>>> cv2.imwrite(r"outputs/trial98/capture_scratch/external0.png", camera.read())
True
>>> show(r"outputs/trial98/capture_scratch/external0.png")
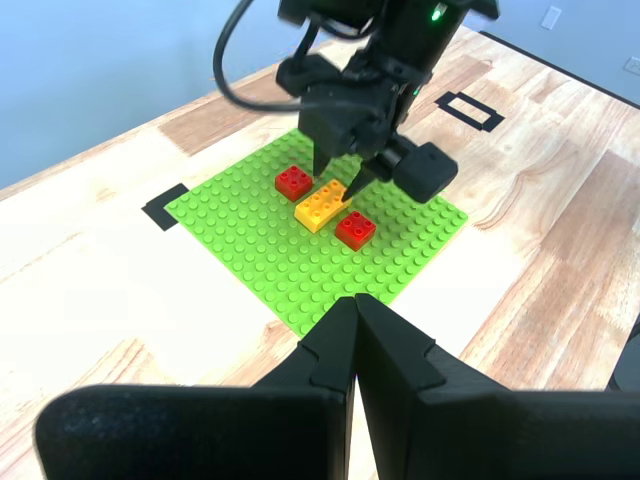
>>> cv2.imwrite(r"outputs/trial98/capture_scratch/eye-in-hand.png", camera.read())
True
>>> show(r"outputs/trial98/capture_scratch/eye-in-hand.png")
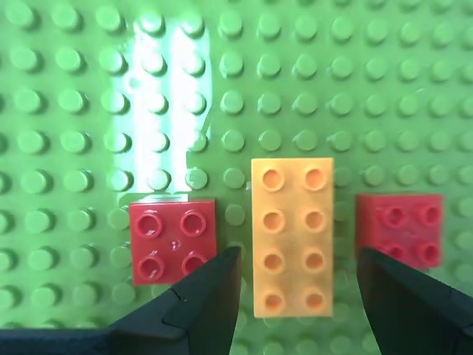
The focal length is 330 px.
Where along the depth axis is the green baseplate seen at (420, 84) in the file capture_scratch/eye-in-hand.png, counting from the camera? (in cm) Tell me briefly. Maybe 15.0 centimeters.
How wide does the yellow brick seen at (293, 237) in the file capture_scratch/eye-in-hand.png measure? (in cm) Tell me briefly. Roughly 3.1 centimeters.
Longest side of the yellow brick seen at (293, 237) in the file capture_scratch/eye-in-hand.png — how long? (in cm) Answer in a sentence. I'd say 6.2 centimeters.
